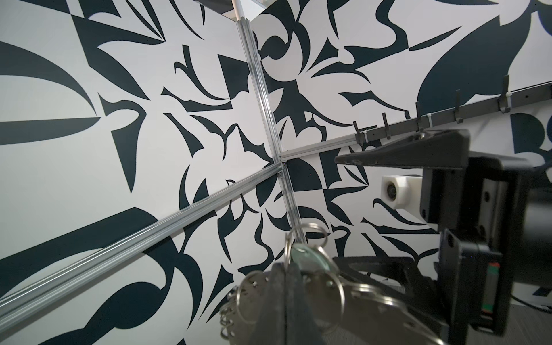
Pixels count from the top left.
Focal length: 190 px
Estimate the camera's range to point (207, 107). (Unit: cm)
roughly 55.0 cm
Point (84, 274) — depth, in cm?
roughly 29.4 cm
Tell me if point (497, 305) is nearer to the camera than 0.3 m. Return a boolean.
true
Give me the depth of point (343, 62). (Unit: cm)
roughly 59.1 cm
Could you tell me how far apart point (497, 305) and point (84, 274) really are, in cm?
roughly 47.2 cm
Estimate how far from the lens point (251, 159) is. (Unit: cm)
roughly 67.2 cm
